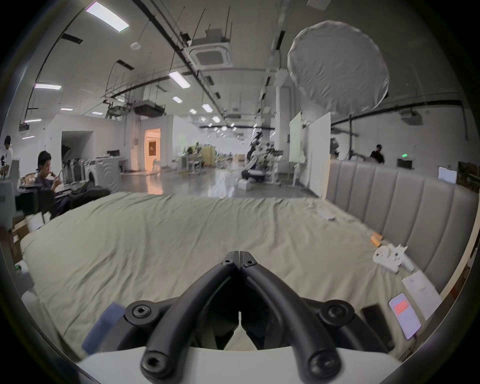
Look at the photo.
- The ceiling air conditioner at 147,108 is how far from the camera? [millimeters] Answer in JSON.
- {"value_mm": 5055}
